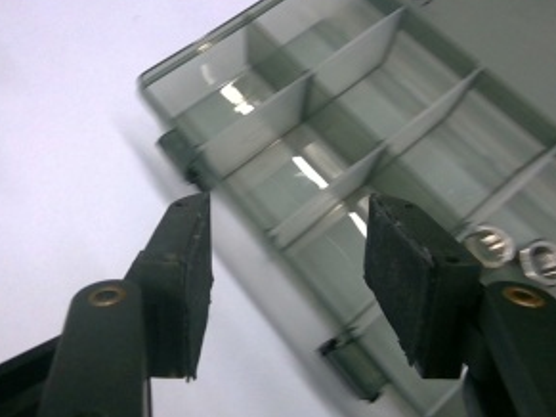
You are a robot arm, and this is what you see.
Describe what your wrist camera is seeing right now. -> You are looking down at a clear plastic organizer divided into compartments, lying at an angle on a pale white surface. Most of the compartments in view look empty, but a couple of shiny metal parts can be seen near the right edge. Your two dark gripper fingers reach in from the bottom left and bottom right.
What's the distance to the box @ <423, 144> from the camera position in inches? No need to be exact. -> 9
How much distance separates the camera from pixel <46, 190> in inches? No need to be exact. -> 8
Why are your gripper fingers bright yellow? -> They aren't yellow; your gripper fingers are dark, close to black.
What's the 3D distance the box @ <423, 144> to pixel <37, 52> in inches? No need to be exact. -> 9
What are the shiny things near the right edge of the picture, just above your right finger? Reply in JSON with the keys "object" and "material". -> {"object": "nuts", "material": "metal"}
